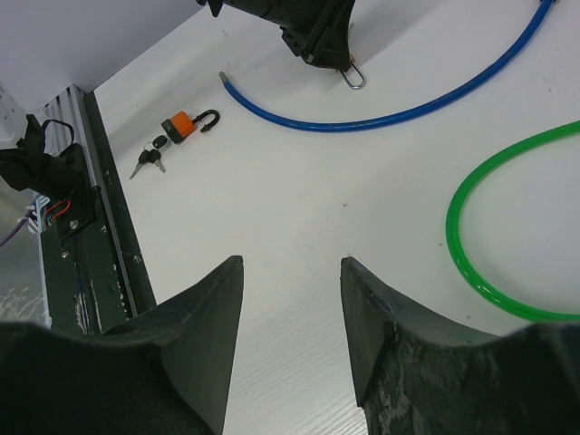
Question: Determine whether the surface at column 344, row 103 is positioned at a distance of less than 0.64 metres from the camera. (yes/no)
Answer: yes

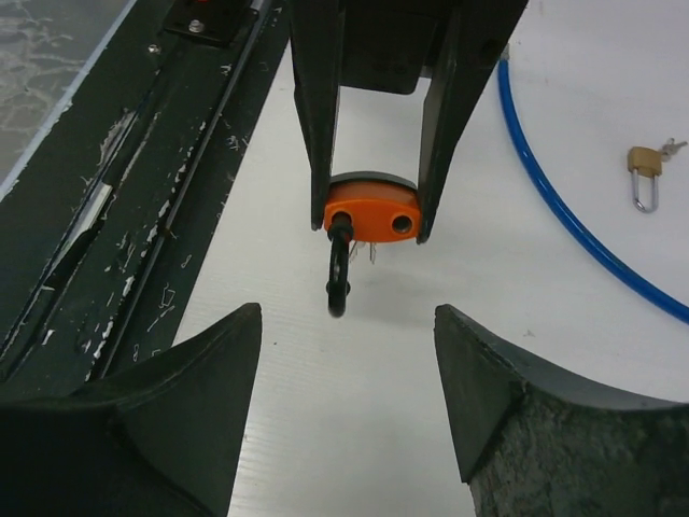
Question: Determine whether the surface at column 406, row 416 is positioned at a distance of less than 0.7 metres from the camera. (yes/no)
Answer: yes

